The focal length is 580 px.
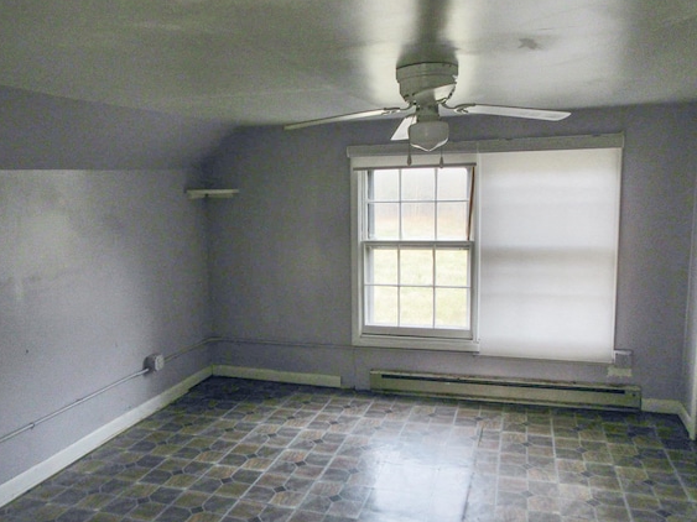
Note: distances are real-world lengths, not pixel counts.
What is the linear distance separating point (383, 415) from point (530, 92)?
2534 mm

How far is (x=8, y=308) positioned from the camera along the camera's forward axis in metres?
3.22

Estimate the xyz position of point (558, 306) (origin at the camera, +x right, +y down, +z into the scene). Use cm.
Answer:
(161, 35, 450)

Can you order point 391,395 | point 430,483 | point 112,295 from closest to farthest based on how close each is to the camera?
1. point 430,483
2. point 112,295
3. point 391,395

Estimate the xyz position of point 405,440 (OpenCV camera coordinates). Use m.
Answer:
(0.39, 1.24, 4.00)

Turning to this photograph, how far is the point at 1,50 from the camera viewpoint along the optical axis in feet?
6.73

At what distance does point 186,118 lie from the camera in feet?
13.1

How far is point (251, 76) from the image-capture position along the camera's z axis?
2704 mm

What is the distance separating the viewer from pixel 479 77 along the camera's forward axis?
9.56 feet

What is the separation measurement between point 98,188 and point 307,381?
2.41 meters

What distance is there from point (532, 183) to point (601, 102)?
750mm

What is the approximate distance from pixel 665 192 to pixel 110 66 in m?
3.79

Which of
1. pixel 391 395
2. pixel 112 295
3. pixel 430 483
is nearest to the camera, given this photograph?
pixel 430 483

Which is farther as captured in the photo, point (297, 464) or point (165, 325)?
point (165, 325)

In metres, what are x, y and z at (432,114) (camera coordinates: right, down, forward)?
(0.40, -0.69, 2.76)

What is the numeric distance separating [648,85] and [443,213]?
1800mm

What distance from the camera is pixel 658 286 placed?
14.3 feet

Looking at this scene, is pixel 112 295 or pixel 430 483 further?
pixel 112 295

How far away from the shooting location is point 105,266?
13.2 feet

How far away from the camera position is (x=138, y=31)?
1921 millimetres

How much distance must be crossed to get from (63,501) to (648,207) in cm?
431

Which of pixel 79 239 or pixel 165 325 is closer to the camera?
pixel 79 239

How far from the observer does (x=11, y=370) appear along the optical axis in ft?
10.6
